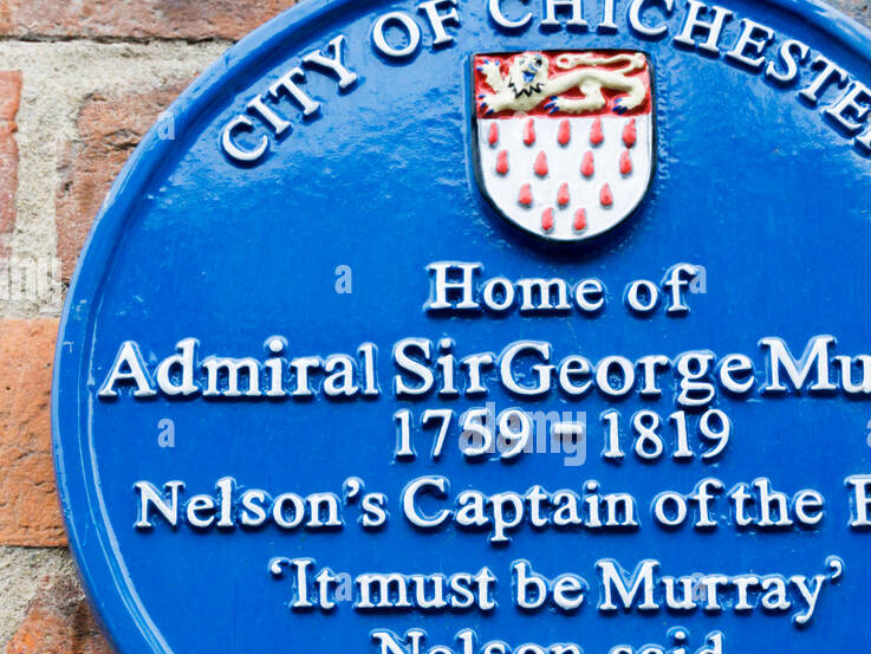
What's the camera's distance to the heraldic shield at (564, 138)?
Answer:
57.2cm.
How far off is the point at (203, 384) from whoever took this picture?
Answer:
56.3cm.
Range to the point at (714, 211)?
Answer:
57.7cm.
